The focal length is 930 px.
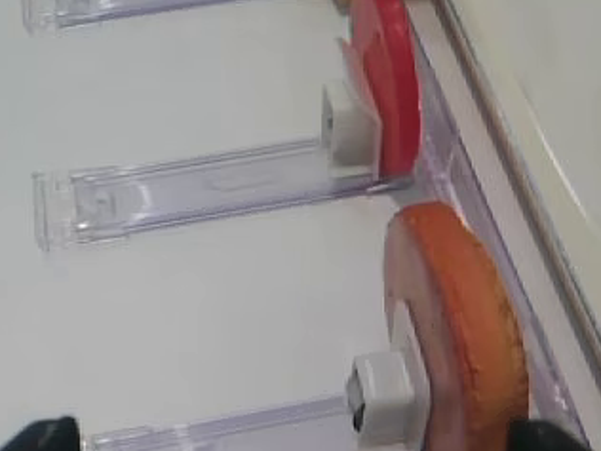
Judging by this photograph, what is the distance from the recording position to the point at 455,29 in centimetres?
45.5

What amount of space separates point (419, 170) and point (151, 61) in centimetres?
14.5

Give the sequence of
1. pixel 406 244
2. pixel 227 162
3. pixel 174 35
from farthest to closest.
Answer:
pixel 174 35, pixel 227 162, pixel 406 244

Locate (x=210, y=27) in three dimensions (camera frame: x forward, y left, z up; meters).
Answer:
(0.469, 0.045, 0.099)

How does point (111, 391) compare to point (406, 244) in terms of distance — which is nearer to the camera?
point (406, 244)

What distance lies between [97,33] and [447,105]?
0.178 m

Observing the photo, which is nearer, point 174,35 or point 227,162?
point 227,162

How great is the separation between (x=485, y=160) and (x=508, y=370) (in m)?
0.180

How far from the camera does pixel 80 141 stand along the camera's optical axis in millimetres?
425

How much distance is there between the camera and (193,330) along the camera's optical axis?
365 millimetres

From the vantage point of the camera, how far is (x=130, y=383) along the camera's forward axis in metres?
0.351

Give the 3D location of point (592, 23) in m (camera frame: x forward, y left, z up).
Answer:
(0.465, -0.143, 0.099)

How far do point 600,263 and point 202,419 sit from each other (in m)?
0.172

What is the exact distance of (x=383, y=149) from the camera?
384 millimetres

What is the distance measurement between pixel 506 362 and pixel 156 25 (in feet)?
0.946

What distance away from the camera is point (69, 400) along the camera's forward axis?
0.347 metres

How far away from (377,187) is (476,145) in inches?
2.05

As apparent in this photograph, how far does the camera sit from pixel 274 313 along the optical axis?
36.9 centimetres

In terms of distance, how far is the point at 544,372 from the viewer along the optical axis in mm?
353

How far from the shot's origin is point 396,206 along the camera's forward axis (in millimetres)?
402

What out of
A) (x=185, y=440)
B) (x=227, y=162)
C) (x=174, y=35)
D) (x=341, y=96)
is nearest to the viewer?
(x=185, y=440)

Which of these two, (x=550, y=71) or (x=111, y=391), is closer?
(x=111, y=391)

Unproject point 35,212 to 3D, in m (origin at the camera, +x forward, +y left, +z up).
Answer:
(0.401, 0.115, 0.006)
